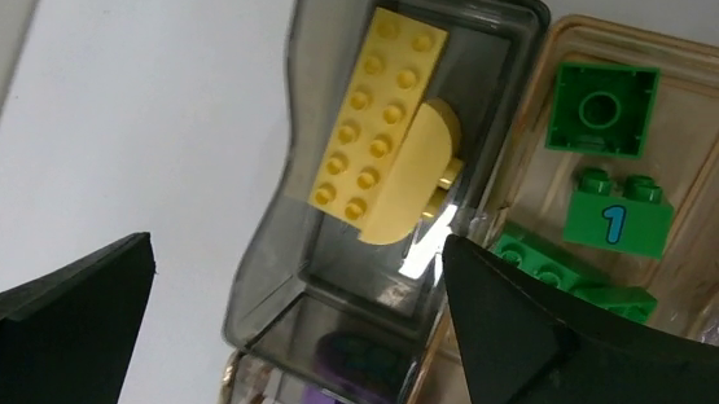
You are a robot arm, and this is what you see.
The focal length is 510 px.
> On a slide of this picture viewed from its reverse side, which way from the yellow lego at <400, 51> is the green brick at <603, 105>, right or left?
left
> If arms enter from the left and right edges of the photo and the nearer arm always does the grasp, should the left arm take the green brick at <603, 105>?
no
